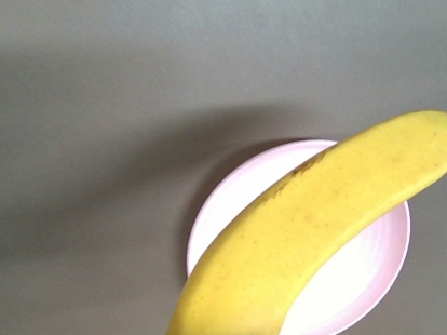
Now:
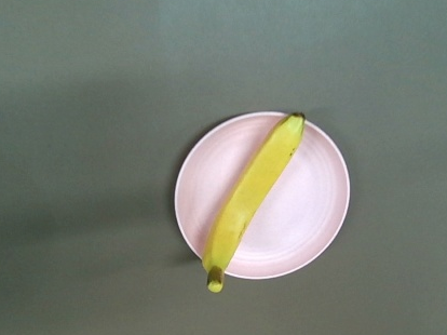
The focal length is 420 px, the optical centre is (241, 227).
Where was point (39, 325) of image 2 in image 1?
out of view
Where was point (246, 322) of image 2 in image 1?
out of view
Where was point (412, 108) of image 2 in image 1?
out of view
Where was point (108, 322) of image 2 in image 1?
out of view
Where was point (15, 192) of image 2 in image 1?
out of view
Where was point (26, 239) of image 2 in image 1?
out of view
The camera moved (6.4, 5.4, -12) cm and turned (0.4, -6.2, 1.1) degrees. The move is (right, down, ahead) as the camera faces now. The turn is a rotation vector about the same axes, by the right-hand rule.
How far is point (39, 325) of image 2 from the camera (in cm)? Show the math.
Same point in image 1: out of view, so can't triangulate
Depth by eye ~ 52.9 cm
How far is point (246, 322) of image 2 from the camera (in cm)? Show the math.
Same point in image 1: out of view, so can't triangulate
Depth by eye ~ 56.1 cm
